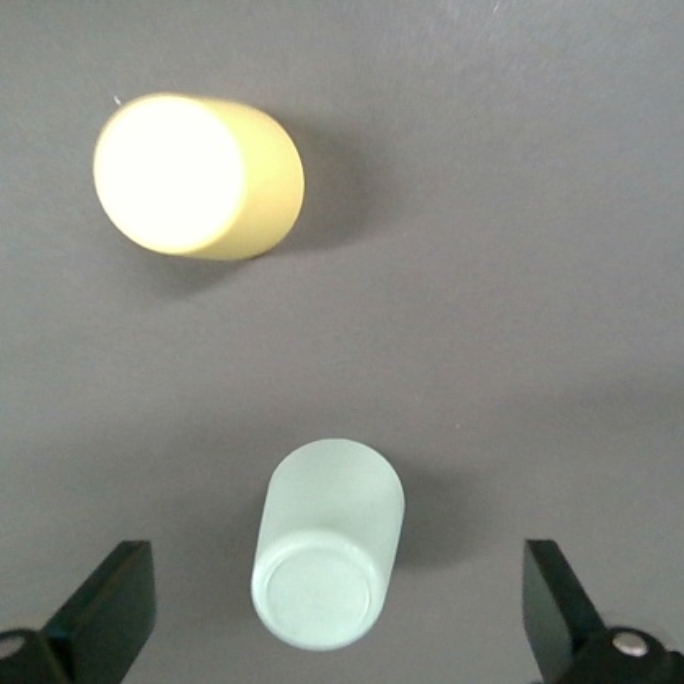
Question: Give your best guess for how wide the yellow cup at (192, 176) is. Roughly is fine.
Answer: 2 inches

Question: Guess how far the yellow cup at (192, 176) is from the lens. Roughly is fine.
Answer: Around 9 inches.

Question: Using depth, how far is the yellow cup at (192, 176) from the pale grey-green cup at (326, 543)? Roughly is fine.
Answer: Best guess: 6 inches.

